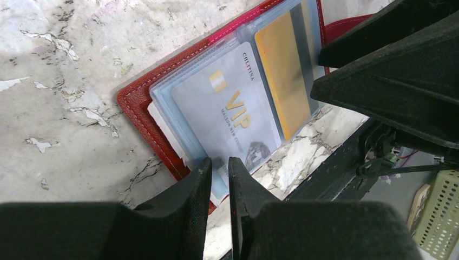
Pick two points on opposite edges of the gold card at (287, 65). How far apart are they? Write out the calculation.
Real size ≈ 8.6 cm
Edges: (279, 16), (298, 129)
Size in the image = √((298 - 279)² + (129 - 16)²) = 115 px
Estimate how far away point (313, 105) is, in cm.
19.6
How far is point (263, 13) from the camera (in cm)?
14.7
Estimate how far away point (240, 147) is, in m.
0.159
